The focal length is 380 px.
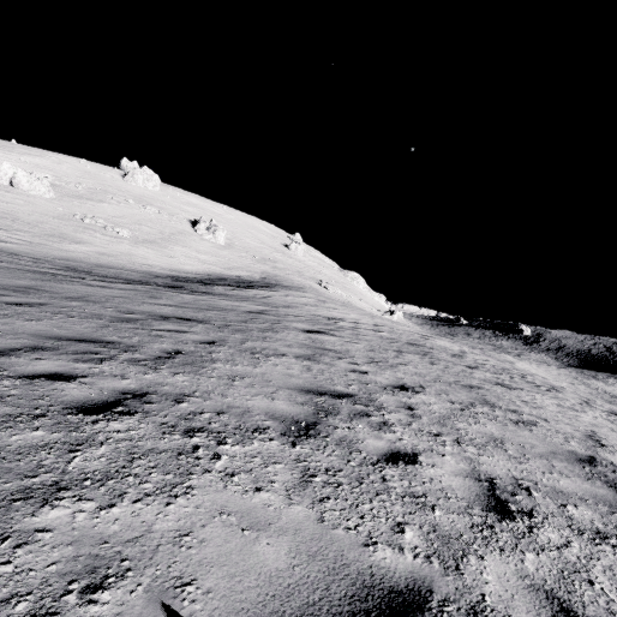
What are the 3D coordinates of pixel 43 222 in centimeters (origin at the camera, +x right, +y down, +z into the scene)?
(-2606, -834, 3730)

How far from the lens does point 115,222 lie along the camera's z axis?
48562 mm

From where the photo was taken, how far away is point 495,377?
1350 cm

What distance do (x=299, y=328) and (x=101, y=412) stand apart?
31.5 ft

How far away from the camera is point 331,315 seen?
20716mm

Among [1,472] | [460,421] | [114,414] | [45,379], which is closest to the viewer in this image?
[1,472]

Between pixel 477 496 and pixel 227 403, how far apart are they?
9.57 ft

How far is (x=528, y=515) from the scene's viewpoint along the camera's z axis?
3756 millimetres

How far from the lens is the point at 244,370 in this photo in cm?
632

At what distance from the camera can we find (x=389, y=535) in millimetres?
2805

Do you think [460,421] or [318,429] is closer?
[318,429]

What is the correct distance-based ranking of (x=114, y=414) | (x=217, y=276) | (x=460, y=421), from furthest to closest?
(x=217, y=276), (x=460, y=421), (x=114, y=414)

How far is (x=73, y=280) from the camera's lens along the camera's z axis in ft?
46.9

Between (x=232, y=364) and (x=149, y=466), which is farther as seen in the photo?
(x=232, y=364)

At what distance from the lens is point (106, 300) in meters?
10.8

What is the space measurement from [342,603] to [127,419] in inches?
101

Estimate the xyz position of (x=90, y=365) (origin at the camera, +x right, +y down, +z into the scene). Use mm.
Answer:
(-2917, 770, 4968)

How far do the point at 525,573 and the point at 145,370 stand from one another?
15.5ft

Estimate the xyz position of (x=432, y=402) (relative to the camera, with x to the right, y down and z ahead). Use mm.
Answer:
(2364, 1825, 7360)

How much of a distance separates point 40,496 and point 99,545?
0.61 m

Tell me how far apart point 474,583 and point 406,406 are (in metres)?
4.12

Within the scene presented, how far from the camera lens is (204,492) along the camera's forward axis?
107 inches

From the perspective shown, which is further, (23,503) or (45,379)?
(45,379)
